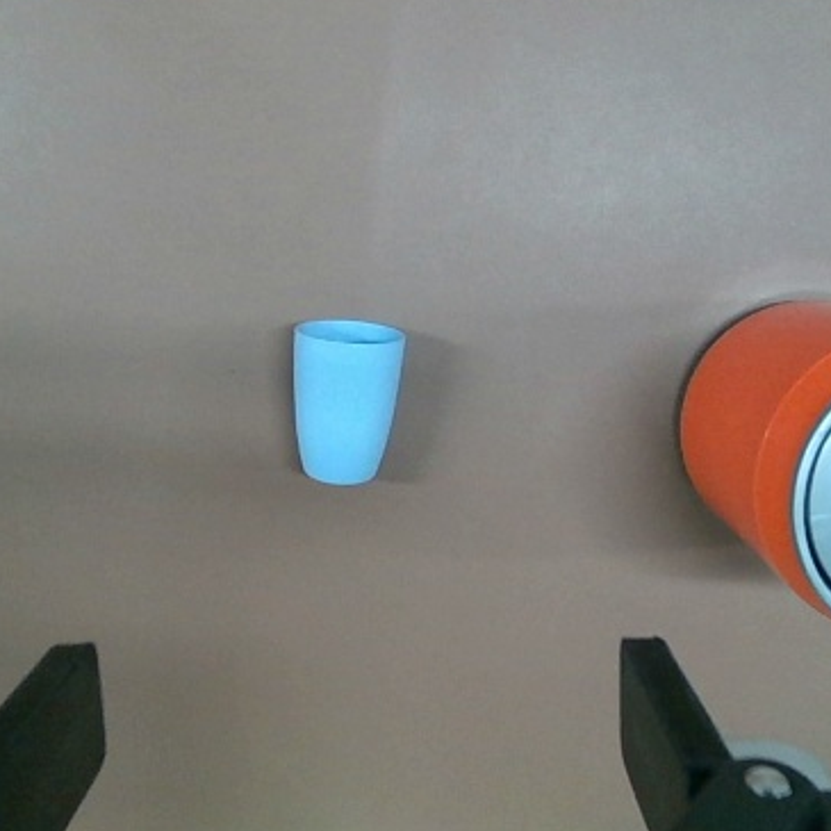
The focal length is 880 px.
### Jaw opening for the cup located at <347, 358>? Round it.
7cm

